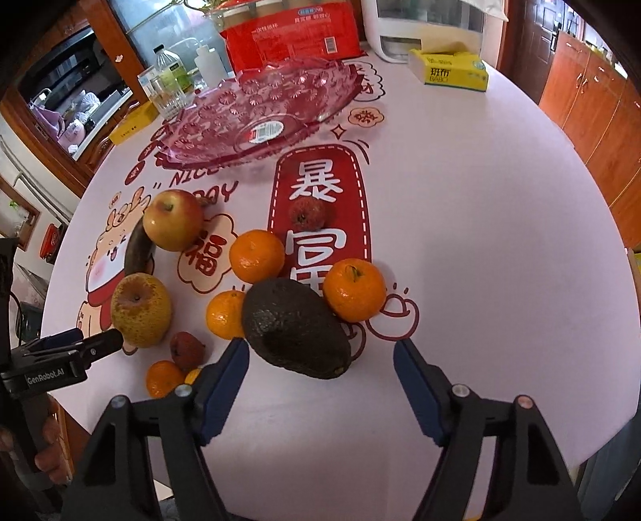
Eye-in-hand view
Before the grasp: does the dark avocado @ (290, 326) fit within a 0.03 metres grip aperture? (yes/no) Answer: no
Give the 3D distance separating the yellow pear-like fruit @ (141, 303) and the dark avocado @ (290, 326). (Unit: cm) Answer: 14.2 centimetres
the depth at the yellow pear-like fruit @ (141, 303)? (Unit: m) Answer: 0.170 metres
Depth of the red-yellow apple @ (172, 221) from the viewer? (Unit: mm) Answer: 200 millimetres
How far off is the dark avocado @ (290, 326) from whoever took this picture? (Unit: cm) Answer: 14.1 centimetres
